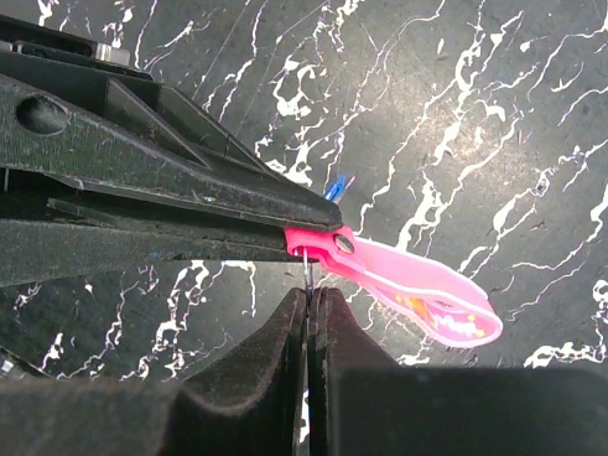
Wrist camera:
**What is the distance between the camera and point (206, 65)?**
Around 14.5 inches

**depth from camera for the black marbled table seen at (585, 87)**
Around 13.2 inches

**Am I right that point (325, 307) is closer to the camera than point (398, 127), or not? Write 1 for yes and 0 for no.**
1

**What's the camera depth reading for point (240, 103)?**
Around 14.6 inches

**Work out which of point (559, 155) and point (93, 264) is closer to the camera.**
Point (93, 264)

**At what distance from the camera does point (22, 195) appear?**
Around 5.2 inches

